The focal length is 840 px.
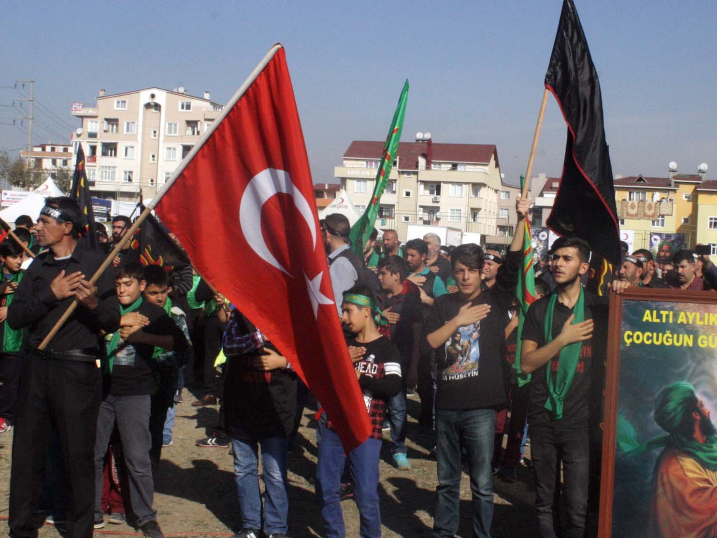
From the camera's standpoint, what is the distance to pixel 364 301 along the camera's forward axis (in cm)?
578

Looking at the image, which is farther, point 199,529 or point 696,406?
point 199,529

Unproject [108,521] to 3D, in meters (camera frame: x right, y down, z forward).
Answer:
(-1.82, 1.83, 6.29)

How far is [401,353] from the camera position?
9.08m

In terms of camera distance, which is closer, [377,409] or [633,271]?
[377,409]

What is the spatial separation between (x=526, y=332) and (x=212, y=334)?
6.40m

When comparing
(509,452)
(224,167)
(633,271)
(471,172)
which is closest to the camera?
(224,167)

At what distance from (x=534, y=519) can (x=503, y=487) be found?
93 centimetres

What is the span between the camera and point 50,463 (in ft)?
19.6

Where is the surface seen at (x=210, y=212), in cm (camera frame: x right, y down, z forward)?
(-82, -31, 474)

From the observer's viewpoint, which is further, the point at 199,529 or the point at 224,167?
the point at 199,529

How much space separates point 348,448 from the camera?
15.9 ft

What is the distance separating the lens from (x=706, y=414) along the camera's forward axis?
481 centimetres

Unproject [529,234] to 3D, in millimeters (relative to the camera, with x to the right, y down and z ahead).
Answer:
(1200, -241, 5879)

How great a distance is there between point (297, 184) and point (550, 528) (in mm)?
2636

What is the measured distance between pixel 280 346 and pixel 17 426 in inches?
74.8

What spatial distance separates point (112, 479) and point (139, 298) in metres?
1.33

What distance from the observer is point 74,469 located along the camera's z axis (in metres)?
5.36

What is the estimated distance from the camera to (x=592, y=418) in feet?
17.9

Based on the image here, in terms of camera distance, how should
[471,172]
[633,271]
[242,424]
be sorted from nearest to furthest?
[242,424]
[633,271]
[471,172]

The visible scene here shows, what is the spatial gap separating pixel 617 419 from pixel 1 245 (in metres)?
6.91

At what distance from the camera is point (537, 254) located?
20.4 meters

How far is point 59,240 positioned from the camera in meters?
5.42
